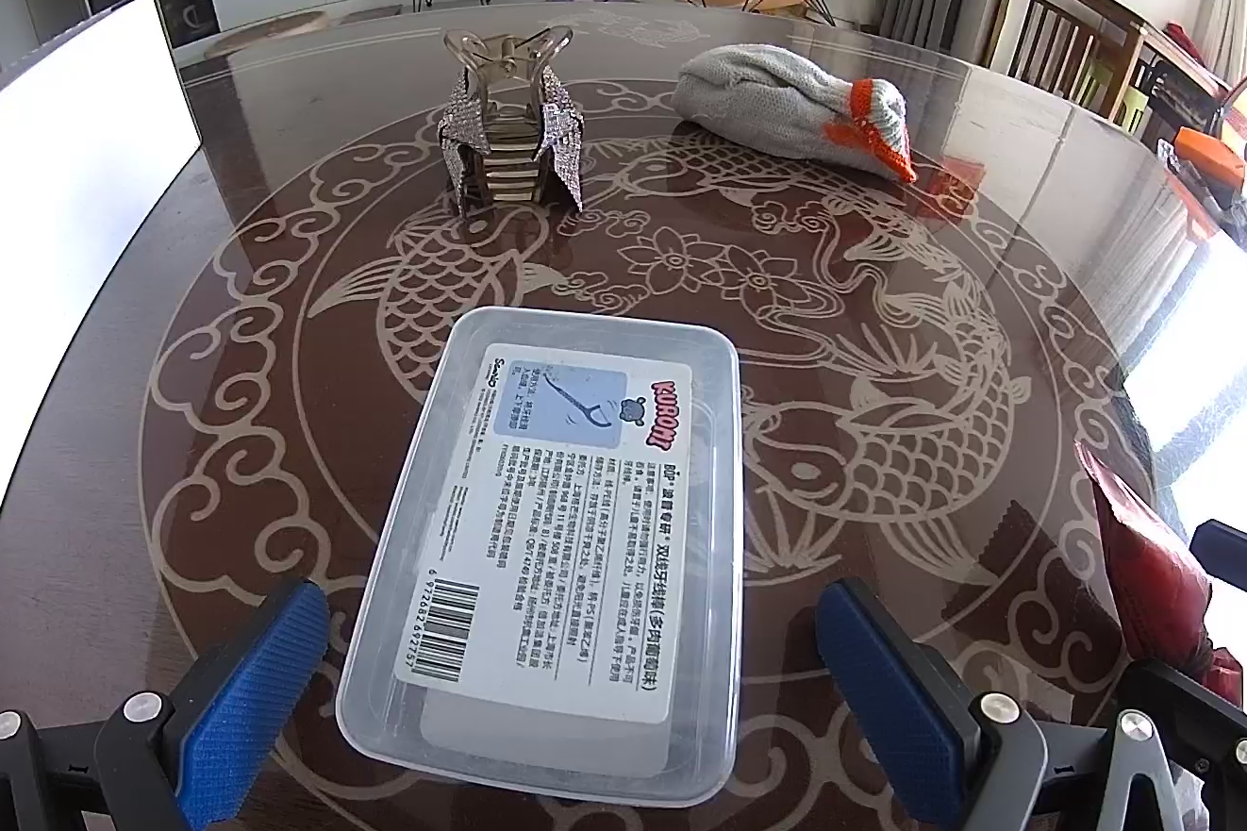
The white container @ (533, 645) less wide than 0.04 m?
no
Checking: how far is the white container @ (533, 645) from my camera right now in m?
0.08 m
